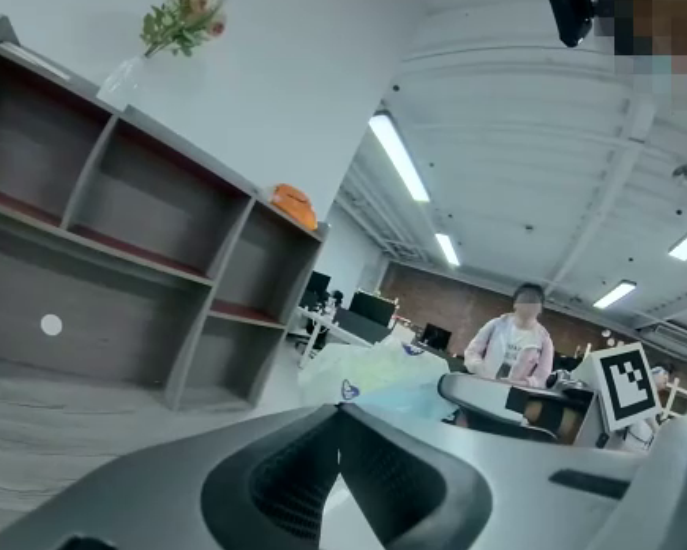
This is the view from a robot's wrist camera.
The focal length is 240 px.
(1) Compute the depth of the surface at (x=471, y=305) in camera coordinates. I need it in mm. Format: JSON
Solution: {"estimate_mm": 4131}
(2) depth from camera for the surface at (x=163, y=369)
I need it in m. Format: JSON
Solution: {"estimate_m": 0.506}
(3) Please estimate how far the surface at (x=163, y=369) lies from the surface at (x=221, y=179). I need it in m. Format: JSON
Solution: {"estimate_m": 0.496}
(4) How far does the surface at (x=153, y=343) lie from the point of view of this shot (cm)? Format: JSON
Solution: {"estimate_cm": 47.6}
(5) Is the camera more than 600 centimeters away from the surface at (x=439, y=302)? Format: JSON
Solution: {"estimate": false}
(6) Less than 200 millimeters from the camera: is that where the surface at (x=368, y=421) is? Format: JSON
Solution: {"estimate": true}
